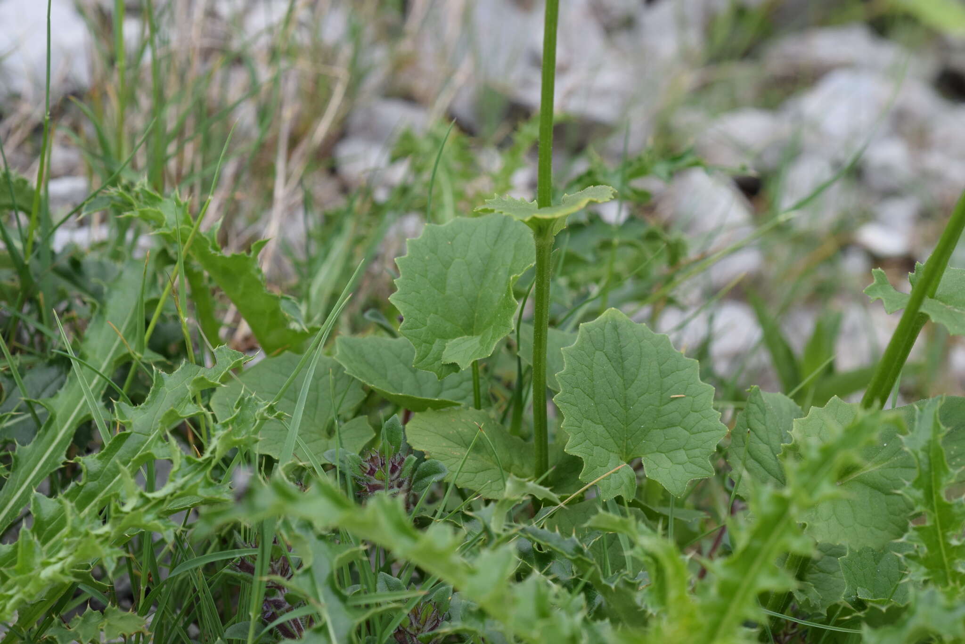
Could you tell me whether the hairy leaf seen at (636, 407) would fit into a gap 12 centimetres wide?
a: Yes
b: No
a
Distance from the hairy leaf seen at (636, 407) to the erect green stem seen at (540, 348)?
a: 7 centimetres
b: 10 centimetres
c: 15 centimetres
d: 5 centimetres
d
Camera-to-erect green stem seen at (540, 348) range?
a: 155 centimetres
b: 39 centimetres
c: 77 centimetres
b
